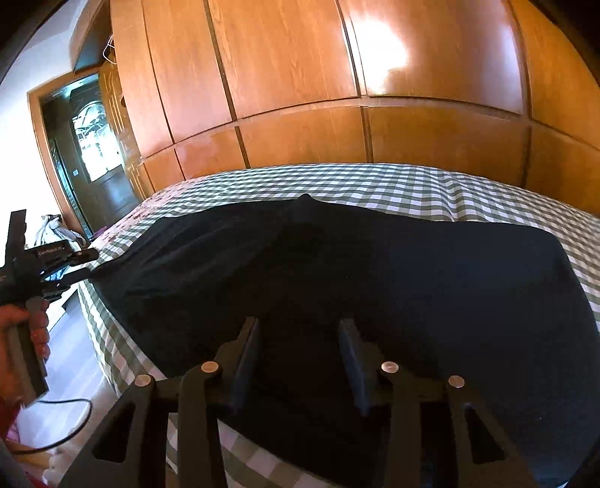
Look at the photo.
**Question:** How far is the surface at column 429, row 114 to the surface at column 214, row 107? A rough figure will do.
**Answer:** Looks like 25 inches.

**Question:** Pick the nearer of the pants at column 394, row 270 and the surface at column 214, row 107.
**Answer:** The pants at column 394, row 270 is closer to the camera.

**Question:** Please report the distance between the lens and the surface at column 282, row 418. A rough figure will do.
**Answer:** Its depth is about 4 inches.

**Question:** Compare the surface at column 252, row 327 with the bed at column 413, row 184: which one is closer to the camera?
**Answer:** That would be the surface at column 252, row 327.

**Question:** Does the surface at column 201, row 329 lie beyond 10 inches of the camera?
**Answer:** No.

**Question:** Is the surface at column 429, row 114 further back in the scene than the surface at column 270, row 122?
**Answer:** No.

